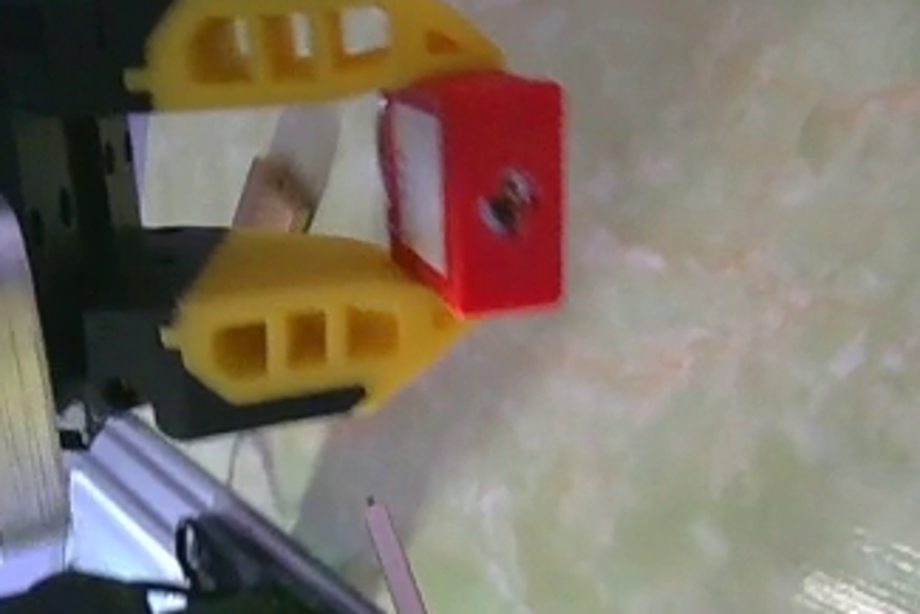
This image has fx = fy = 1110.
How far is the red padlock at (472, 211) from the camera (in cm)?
18.3
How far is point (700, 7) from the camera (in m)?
0.353
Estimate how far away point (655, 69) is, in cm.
36.9
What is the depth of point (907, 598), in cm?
31.4
